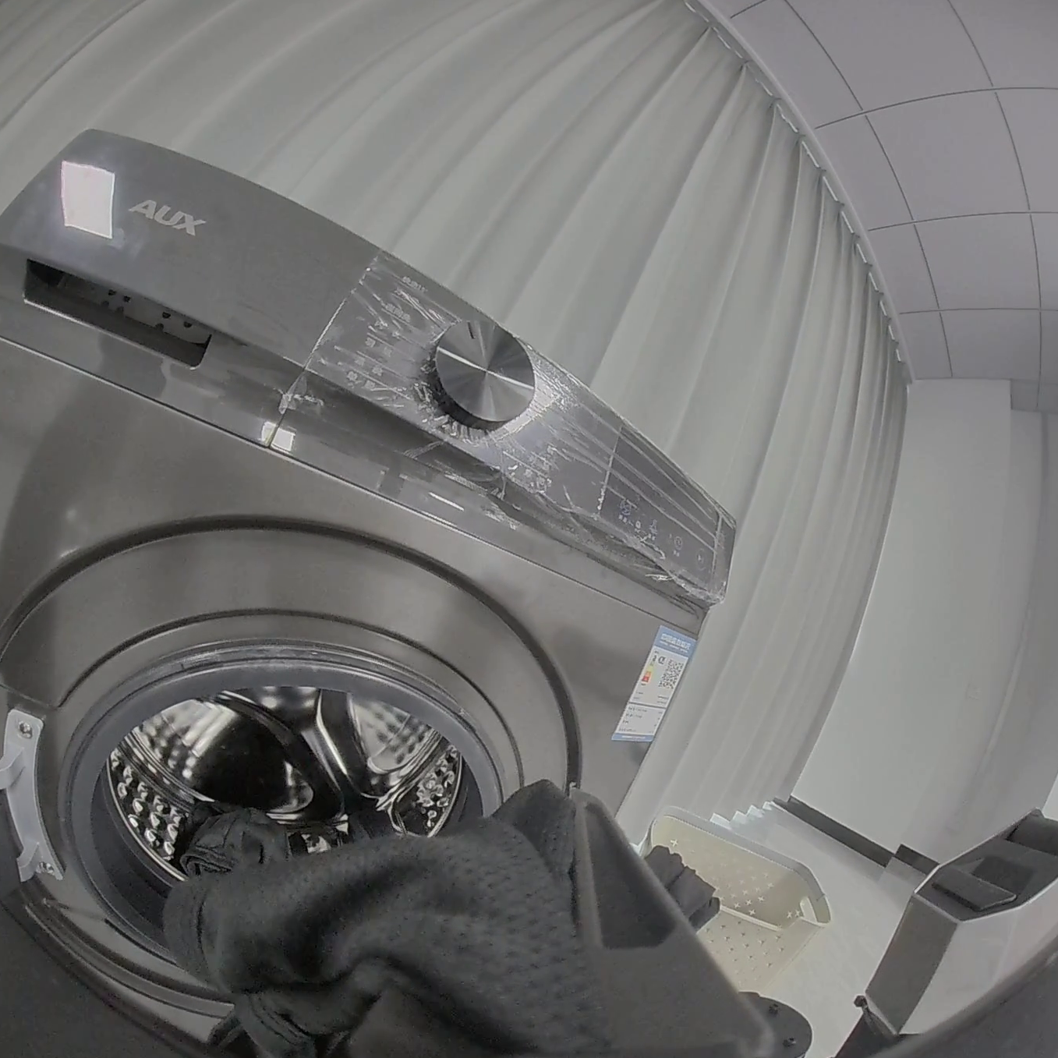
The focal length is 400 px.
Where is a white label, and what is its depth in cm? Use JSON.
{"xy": [668, 658], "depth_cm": 36.2}
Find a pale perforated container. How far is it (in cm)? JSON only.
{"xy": [772, 900], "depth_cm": 68.4}
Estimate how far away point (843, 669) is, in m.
1.92
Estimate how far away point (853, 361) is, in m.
1.38
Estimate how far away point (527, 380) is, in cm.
21.4
